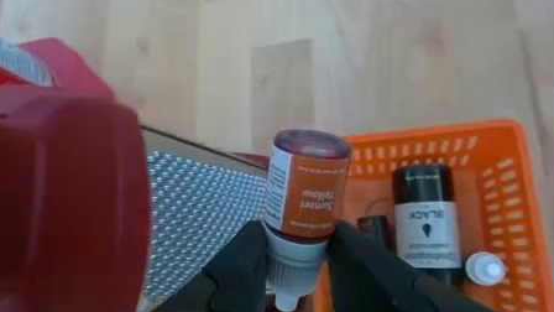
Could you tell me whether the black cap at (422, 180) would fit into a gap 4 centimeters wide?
yes
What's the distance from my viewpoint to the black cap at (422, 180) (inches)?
about 9 inches
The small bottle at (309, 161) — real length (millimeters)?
about 46 millimeters
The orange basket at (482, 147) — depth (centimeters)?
about 22 centimeters
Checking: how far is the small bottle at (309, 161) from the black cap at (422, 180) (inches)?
about 6 inches
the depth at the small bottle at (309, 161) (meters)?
about 0.09 meters
